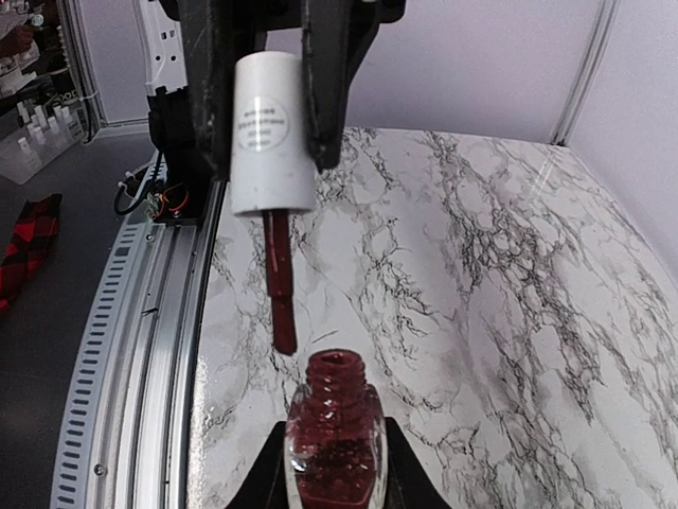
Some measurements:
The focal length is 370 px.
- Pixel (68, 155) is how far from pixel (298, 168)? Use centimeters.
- Approximately 70 centimeters.
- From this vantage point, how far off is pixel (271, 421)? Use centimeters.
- Approximately 28 centimeters.
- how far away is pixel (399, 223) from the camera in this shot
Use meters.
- Approximately 0.46 meters.
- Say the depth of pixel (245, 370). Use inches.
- Approximately 12 inches.
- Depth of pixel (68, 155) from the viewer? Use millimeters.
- Approximately 544 millimeters.
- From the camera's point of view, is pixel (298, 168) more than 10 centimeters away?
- Nope.
